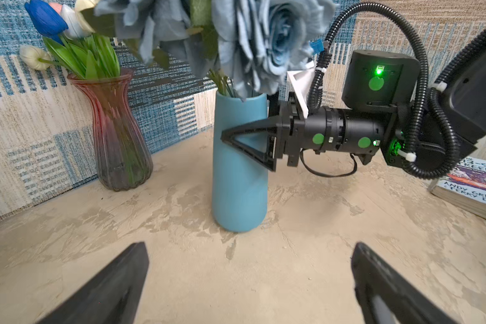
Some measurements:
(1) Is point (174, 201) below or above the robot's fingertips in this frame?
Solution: above
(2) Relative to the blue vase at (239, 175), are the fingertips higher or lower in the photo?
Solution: lower
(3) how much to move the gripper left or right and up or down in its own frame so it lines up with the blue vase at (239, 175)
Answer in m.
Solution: left by 0.01, down by 0.10
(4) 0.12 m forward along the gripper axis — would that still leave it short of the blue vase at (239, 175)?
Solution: yes
